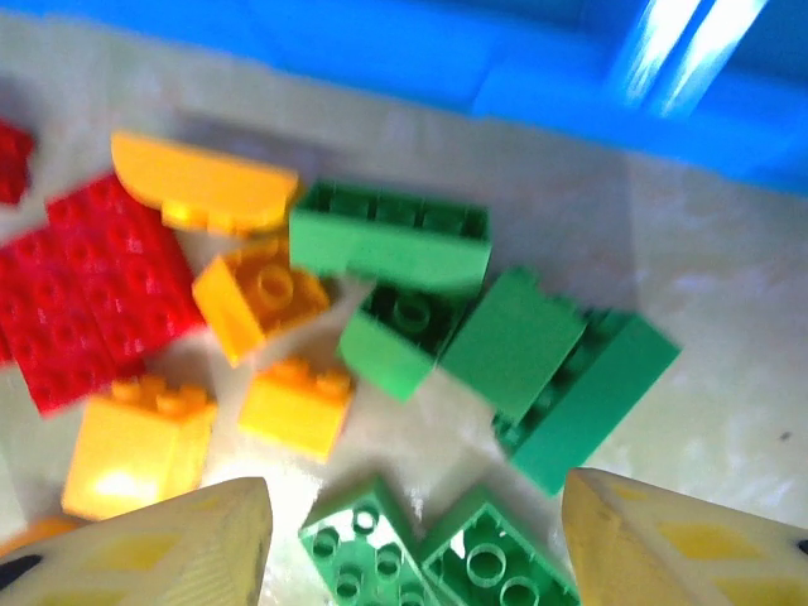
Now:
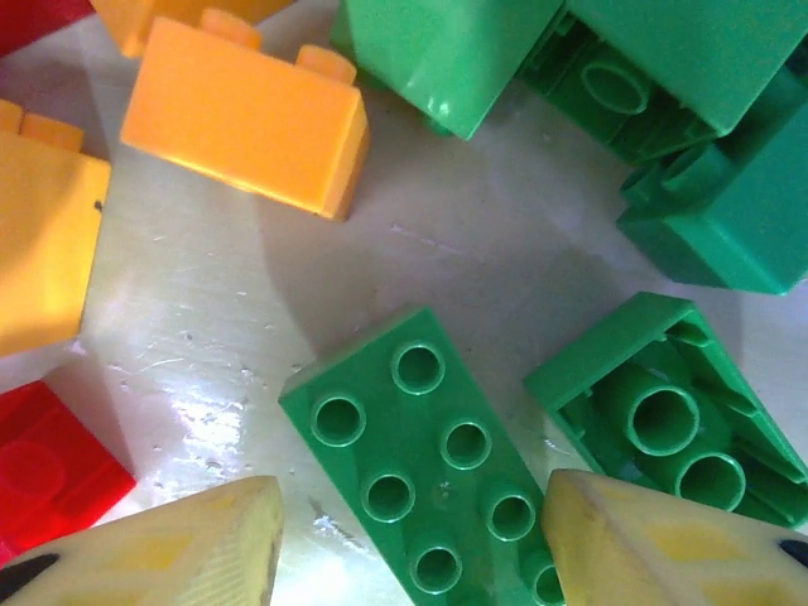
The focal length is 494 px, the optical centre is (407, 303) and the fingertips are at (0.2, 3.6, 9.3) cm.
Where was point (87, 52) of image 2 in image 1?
[208, 346]
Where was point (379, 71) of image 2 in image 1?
[357, 370]
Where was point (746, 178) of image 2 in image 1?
[531, 440]
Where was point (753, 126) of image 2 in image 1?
[536, 415]
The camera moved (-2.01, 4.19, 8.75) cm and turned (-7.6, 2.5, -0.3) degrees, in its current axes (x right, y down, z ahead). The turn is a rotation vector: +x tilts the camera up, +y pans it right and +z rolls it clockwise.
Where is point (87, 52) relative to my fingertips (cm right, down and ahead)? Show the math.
Match in image 1: (208, 346)
Lens distortion: small
Corrected for the turn = (208, 346) rotated by (7.6, -2.5, 0.3) degrees = (183, 279)
Shift in y = 279 − 52 = 227 px
Pixels from centre = 279 − 303 = -24 px
Depth = (focal length × move down − pixels from centre × move ahead) ÷ shift = (494 × 4.19 − (-24) × 8.75) ÷ 227 = (2069.86 − (-210)) ÷ 227 = 2279.86 ÷ 227 = 10.0 cm
Right of the camera ≈ -6.6 cm
Down from the camera ≈ -5.2 cm
From the fingertips = (right, down, depth) − fingertips = (-6.6, -5.2, 10.0) − (0.2, 3.6, 9.3) = (-6.8, -8.8, 0.7) cm
Is that point where the fingertips would close? no
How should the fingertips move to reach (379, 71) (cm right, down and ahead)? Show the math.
Match in image 1: (357, 370)
Lens distortion: small
Corrected for the turn = (357, 370) rotated by (7.6, -2.5, 0.3) degrees = (335, 304)
Shift in y = 304 − 71 = 233 px
Pixels from centre = 304 − 303 = 1 px
Depth = (focal length × move down − pixels from centre × move ahead) ÷ shift = (494 × 4.19 − 1 × 8.75) ÷ 233 = (2069.86 − 8.75) ÷ 233 = 2061.11 ÷ 233 = 8.8 cm
Right of the camera = (x − centre x) × depth ÷ focal length = (379 − 407) × 8.8 ÷ 494 = -0.5 cm
Down from the camera = (y − centre y) × depth ÷ focal length = (71 − 303) × 8.8 ÷ 494 = -4.1 cm
From the fingertips = (right, down, depth) − fingertips = (-0.5, -4.1, 8.8) − (0.2, 3.6, 9.3) = (-0.7, -7.7, -0.5) cm
Is that point where the fingertips would close? no
